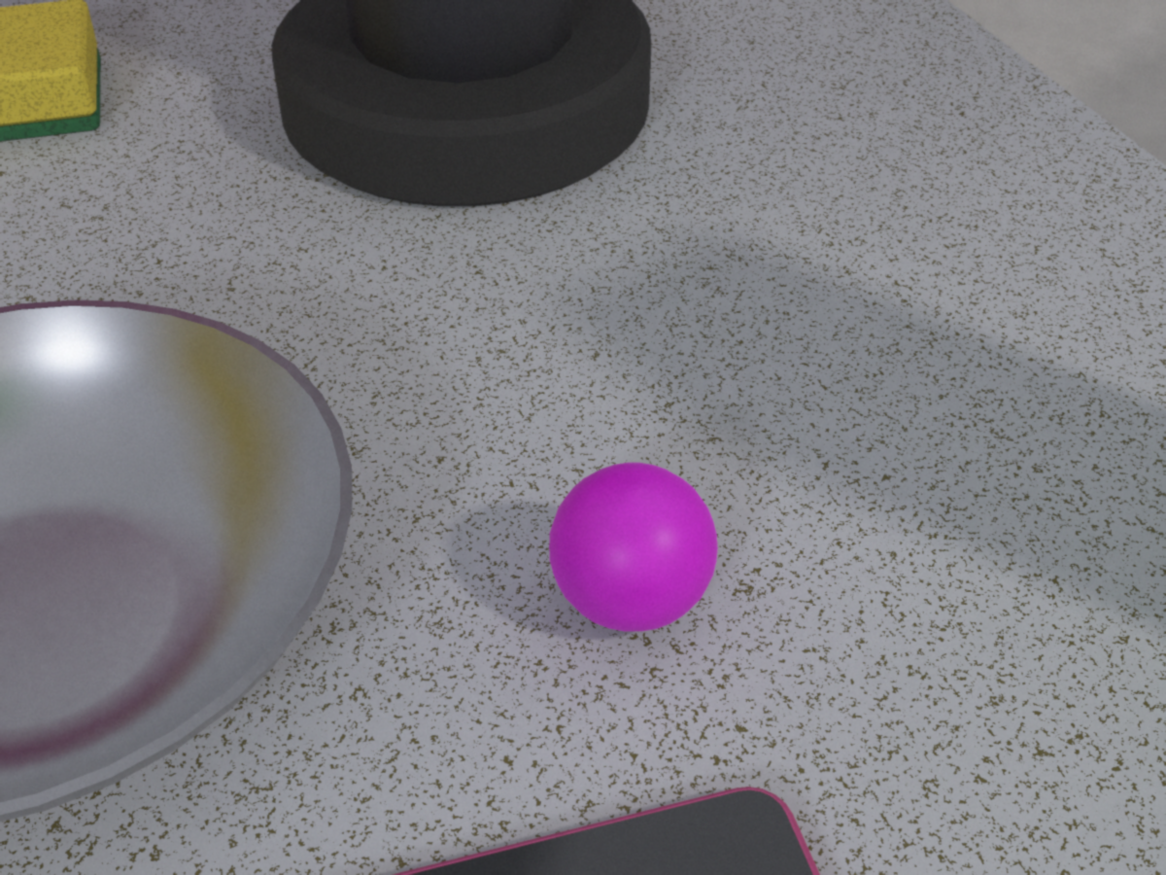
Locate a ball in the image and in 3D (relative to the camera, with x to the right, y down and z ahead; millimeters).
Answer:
(633,546), at (12, 26, 343)

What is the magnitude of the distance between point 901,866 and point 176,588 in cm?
19.5

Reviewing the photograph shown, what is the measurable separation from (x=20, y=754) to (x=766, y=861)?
0.176 meters

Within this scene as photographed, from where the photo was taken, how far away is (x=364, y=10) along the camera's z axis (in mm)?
504

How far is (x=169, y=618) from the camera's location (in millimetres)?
370

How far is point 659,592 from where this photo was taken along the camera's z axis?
34.7 centimetres

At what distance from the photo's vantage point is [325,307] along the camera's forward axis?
0.470 m

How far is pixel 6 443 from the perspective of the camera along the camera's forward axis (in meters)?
0.406

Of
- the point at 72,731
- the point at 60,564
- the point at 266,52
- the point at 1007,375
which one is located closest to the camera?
the point at 72,731

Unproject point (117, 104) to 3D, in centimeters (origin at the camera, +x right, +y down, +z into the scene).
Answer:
(-18.3, -13.1, 56.4)

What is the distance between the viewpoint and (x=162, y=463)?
40.4 centimetres

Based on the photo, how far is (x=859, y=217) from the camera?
1.669 ft

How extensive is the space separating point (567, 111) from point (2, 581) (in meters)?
0.243

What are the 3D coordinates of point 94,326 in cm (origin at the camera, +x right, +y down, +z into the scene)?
(-13.9, -3.2, 40.8)

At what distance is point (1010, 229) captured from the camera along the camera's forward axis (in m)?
0.503

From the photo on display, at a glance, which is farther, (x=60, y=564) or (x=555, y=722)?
(x=60, y=564)

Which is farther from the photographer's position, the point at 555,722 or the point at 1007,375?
the point at 1007,375

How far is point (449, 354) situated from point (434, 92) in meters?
0.107
